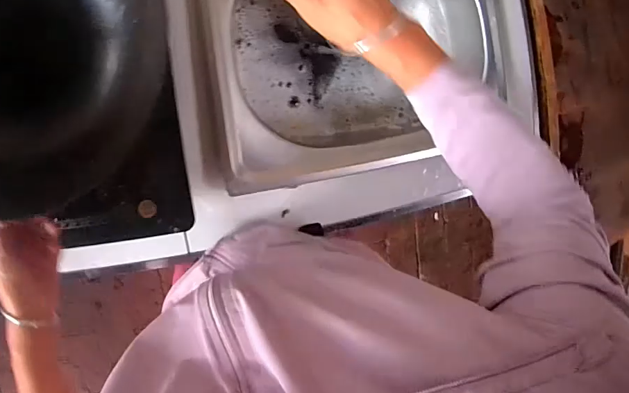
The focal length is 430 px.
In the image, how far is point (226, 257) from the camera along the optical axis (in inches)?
21.38

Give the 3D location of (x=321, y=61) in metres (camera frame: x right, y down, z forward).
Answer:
(0.012, -0.206, 0.636)

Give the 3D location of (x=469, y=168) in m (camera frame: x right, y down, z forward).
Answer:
(0.125, -0.019, 0.328)

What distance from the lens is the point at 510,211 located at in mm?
304

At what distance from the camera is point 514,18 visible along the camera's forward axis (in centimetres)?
62.5

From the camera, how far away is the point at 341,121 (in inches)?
26.13

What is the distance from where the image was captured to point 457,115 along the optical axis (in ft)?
0.991

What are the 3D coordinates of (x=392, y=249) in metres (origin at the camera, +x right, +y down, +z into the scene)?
(0.264, 0.181, 1.423)

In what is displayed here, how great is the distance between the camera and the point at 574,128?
73.2cm

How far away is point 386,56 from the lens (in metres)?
0.299

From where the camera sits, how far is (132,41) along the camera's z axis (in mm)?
389

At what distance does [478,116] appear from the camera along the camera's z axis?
0.966 feet
